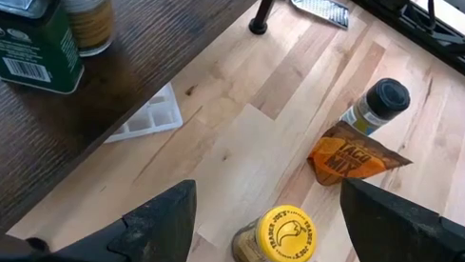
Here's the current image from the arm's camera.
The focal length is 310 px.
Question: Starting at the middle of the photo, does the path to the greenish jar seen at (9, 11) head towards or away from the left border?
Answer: Towards.

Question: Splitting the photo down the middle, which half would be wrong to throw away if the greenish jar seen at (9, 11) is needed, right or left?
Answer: Left.

